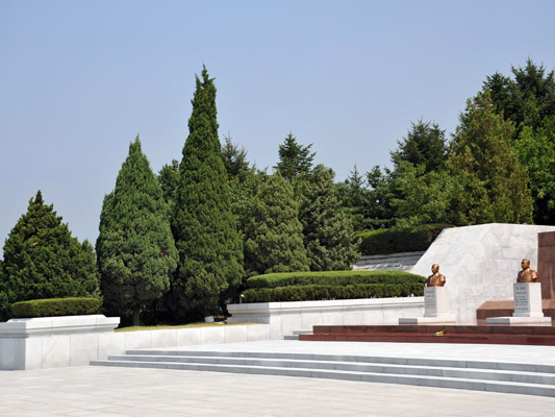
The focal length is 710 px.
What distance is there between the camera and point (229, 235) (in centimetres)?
2321

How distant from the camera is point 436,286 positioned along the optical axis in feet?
66.0

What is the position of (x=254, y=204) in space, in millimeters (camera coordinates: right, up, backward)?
(-912, 145, -28184)

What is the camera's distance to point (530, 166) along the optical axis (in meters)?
31.7

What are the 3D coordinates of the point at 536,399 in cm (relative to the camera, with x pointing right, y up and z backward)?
(341, -251, -933)

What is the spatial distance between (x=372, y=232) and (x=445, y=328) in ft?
49.8

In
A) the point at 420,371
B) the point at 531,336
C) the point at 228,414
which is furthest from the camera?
the point at 531,336

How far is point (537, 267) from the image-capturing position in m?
25.1

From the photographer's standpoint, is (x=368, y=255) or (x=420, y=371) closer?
(x=420, y=371)

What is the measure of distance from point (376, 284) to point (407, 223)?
301 inches

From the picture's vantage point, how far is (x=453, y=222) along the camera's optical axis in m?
29.8

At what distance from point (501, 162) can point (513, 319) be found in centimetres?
1321

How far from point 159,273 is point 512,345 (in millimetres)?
10548

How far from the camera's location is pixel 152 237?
21.3 meters

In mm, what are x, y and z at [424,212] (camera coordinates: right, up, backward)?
(6152, -153, -29726)

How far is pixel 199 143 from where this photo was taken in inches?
922

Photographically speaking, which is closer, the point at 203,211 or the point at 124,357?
the point at 124,357

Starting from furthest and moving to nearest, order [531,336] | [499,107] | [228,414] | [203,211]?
[499,107] > [203,211] > [531,336] > [228,414]

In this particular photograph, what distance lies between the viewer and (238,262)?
2389 centimetres

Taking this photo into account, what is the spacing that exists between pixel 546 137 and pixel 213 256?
19098mm

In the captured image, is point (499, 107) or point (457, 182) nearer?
point (457, 182)

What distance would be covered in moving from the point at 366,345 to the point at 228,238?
26.7ft

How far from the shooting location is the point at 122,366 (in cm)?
1639
